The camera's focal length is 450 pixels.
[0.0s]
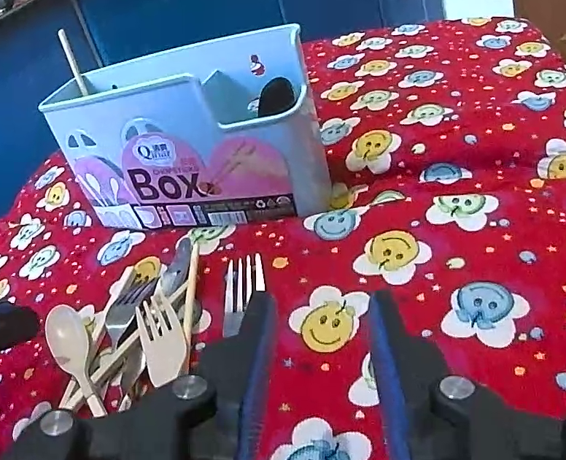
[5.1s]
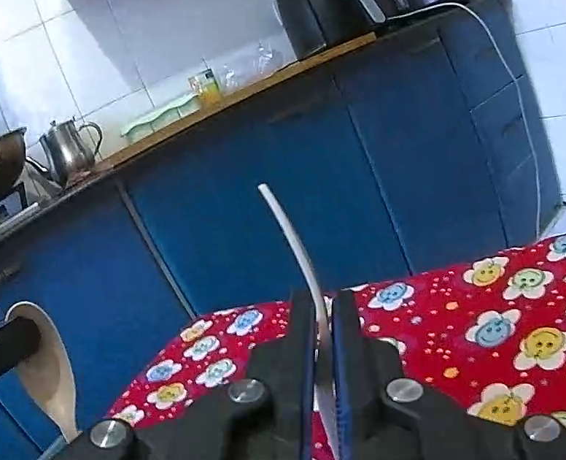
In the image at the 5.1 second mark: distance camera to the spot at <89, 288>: 67cm
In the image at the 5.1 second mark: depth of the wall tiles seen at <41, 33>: 100cm
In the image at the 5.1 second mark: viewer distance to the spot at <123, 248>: 69cm
